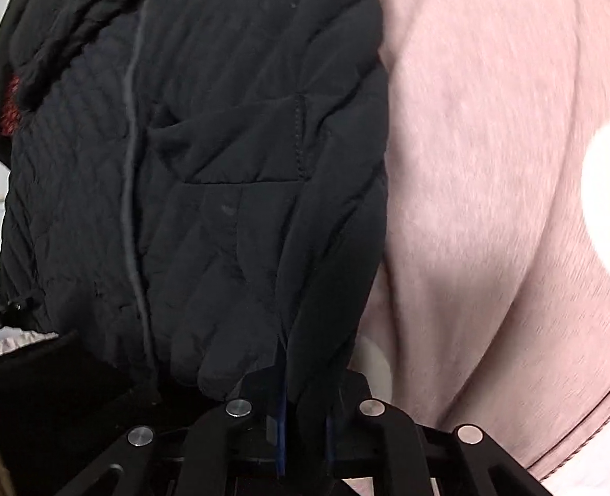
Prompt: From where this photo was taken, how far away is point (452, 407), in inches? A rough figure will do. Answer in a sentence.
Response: I'd estimate 6 in.

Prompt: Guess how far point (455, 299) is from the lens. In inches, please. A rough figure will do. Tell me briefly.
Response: Somewhere near 6 in.

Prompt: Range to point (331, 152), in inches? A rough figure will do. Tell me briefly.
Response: Looks like 4 in.

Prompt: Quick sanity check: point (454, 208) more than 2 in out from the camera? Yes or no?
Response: yes

